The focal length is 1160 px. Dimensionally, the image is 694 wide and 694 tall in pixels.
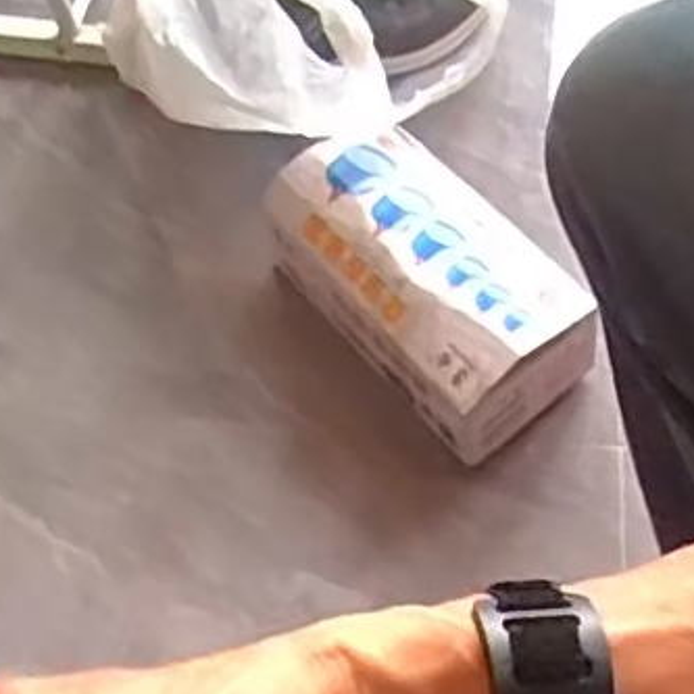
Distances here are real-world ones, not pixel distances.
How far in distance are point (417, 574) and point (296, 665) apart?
19.90 inches

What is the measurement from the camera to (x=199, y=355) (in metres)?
0.94

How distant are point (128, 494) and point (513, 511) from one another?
276mm

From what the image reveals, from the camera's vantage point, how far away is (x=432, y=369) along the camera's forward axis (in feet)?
2.63

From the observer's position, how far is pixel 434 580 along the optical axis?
804 mm

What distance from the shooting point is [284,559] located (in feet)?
2.68

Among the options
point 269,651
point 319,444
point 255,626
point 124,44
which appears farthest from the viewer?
point 124,44

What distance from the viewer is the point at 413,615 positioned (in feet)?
1.09

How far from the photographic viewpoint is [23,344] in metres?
0.94

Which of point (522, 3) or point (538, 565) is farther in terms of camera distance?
point (522, 3)

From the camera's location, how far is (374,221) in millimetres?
851

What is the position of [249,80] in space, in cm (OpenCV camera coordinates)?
(-7.8, -21.4, 92.7)

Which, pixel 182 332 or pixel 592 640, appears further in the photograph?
pixel 182 332

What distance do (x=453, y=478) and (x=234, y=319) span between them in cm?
22.9

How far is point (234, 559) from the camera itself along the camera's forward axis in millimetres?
819

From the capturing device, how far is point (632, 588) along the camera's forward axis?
13.86 inches

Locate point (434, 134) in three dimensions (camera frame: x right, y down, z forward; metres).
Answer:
(0.079, -0.193, 1.042)

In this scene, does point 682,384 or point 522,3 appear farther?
point 522,3

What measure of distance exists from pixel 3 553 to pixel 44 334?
187 mm

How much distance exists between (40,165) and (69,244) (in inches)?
3.48

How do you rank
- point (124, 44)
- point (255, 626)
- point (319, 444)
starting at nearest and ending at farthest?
1. point (255, 626)
2. point (319, 444)
3. point (124, 44)

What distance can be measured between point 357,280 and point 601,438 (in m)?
0.22

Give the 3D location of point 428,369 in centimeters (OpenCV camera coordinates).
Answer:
(5.7, 1.6, 80.5)
